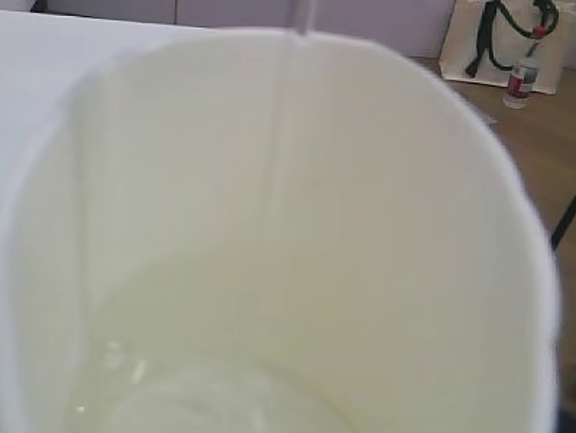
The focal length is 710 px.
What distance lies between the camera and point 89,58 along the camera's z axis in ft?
1.35

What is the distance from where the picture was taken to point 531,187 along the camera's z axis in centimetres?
180.4

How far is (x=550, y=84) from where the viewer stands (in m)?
2.24

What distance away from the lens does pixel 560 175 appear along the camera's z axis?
186.5 centimetres

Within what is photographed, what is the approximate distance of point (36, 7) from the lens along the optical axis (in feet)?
5.76

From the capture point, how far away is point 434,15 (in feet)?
7.04

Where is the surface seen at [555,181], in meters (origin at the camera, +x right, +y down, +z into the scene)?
(0.655, -0.090, 1.836)

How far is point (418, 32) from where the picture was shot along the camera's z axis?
7.141 feet

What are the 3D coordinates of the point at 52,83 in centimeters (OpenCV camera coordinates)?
(-13.0, -7.3, 38.0)

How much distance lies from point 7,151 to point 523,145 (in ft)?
5.94

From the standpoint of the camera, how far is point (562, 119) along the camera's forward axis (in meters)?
2.12

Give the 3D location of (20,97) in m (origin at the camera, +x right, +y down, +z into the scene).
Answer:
(-0.141, -0.062, 0.363)

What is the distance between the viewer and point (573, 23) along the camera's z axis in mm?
2155
